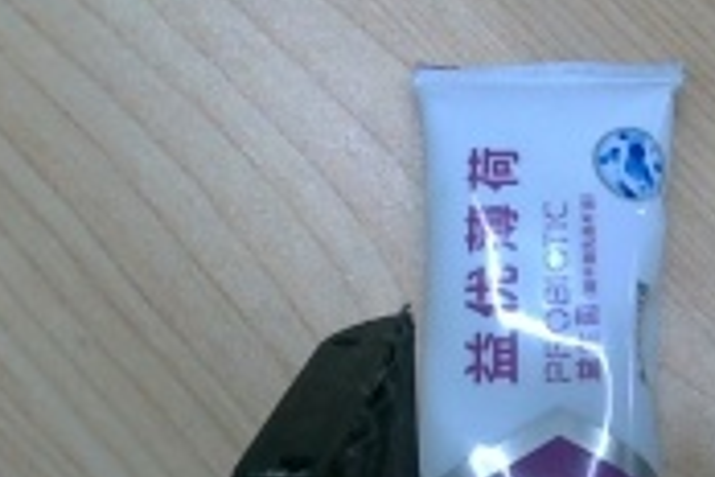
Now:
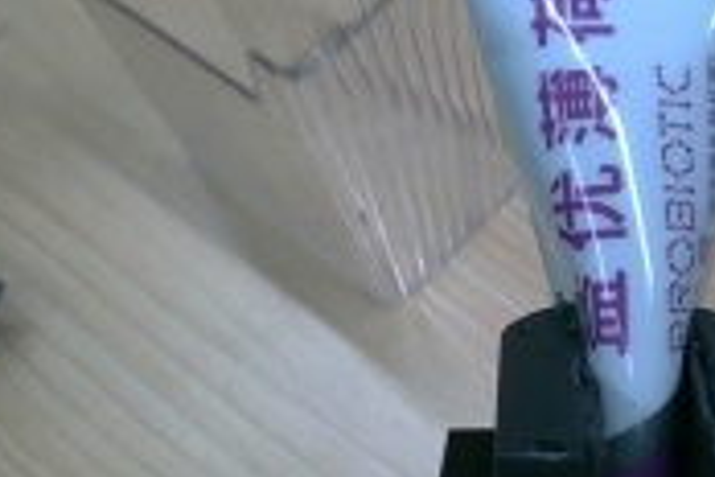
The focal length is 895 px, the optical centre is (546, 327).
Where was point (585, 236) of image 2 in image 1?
moved
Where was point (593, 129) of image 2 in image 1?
moved
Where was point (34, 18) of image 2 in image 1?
out of view
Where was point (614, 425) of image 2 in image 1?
moved
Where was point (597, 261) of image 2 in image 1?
moved
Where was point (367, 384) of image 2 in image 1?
out of view
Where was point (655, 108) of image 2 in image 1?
moved
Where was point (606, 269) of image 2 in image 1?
moved
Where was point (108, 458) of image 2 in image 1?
out of view
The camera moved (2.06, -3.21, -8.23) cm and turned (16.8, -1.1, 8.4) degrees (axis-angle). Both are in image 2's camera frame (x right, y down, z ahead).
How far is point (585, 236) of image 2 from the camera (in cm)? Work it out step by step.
Match in image 1: it moved, so can't triangulate
Depth by eye ≈ 8.8 cm
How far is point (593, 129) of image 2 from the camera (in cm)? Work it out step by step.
Match in image 1: it moved, so can't triangulate
Depth by eye ≈ 8.7 cm
